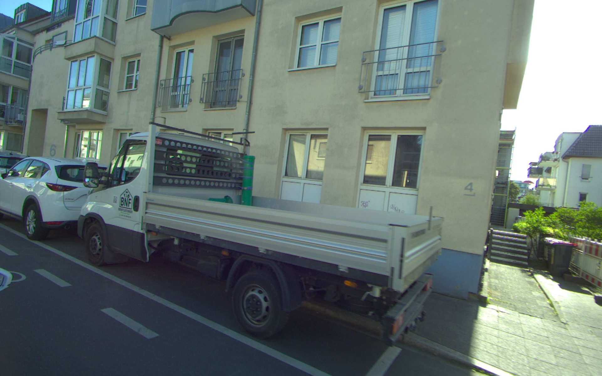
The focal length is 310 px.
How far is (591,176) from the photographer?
30989mm

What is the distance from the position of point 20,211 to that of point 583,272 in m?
13.1

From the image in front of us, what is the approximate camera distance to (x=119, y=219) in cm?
471

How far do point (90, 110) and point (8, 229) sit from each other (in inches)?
264

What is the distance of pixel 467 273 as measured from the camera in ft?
18.1

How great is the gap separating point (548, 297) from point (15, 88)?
2758cm

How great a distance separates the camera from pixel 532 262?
1044 centimetres

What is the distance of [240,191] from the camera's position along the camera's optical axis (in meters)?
5.94

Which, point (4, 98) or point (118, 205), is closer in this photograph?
point (118, 205)

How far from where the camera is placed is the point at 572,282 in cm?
779

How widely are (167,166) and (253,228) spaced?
2101 millimetres

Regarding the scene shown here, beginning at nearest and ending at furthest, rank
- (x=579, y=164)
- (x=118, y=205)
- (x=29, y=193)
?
(x=118, y=205), (x=29, y=193), (x=579, y=164)

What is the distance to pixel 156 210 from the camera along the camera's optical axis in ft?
13.6

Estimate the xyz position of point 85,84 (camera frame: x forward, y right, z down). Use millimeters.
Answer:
(12430, -8724, -4338)

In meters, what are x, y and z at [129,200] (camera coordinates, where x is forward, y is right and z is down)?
(4.49, -2.50, 0.05)

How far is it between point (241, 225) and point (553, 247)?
31.6ft

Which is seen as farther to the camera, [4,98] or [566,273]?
[4,98]

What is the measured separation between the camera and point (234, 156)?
580 centimetres

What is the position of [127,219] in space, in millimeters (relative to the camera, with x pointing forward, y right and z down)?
(4598, -2603, 332)

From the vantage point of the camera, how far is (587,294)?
661cm

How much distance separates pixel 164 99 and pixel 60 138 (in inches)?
347

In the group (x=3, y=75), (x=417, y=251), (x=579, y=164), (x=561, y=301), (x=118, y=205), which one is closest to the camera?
(x=417, y=251)
